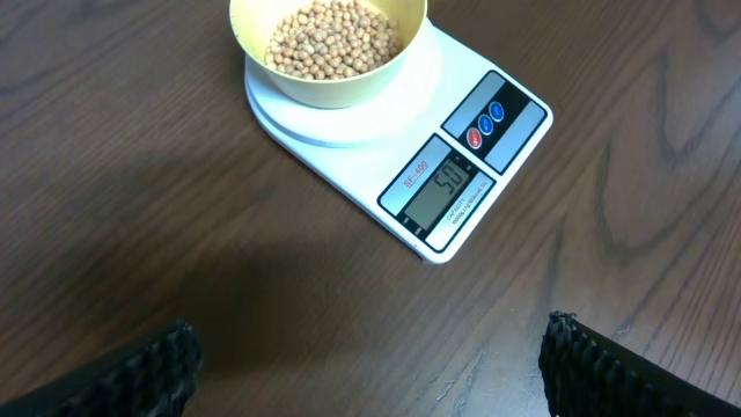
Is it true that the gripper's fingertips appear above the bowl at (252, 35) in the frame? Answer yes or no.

no

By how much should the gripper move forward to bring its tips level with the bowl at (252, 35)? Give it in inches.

8 inches

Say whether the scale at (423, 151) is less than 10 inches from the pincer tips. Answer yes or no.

yes

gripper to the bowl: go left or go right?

left

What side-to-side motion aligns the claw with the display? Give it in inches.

2 inches to the right

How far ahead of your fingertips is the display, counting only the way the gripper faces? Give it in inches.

7 inches

